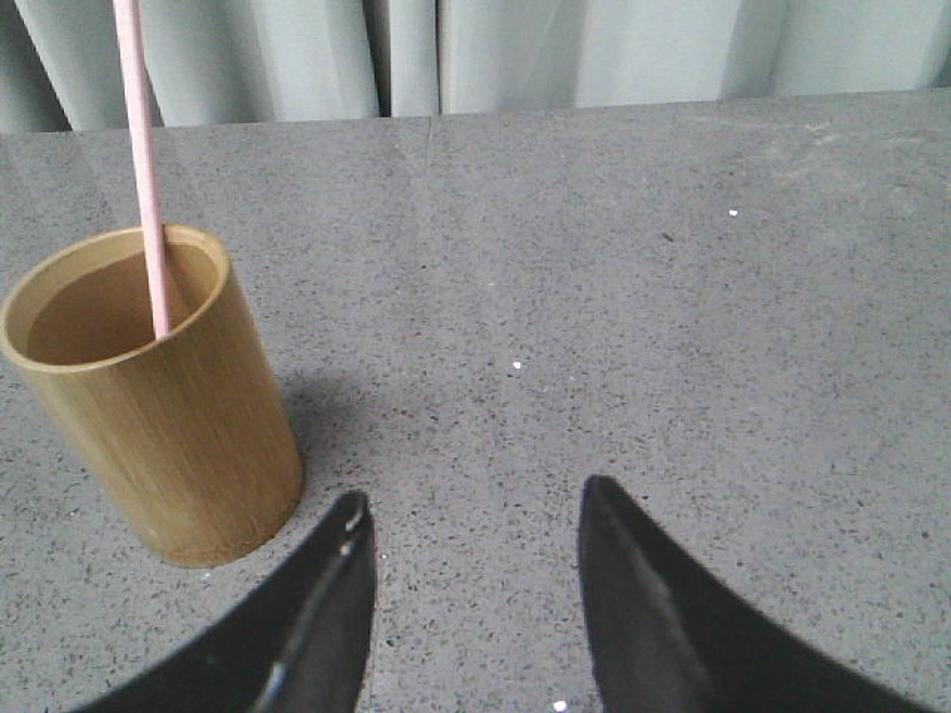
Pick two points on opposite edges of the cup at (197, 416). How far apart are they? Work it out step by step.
Actual size ≈ 14.7 cm
Endpoints: (74, 245), (279, 529)
Size in pixels = √((279 − 74)² + (529 − 245)²) = 350 px
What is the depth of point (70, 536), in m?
0.34
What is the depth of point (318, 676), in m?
0.08
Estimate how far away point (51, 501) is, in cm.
35.6
